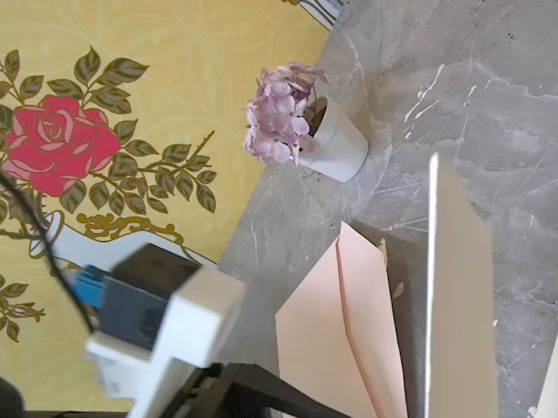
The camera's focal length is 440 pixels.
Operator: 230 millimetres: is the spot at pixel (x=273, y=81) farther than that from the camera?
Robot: yes
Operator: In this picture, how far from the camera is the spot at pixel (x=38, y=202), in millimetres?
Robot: 712 millimetres from the camera.
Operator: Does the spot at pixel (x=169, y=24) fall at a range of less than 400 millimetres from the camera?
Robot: no
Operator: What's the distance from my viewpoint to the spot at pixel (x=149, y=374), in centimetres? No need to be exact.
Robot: Around 21 centimetres.
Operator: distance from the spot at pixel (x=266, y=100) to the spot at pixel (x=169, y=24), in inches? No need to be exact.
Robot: Just about 15 inches.
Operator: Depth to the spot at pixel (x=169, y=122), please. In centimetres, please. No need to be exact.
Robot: Somewhere near 76 centimetres.
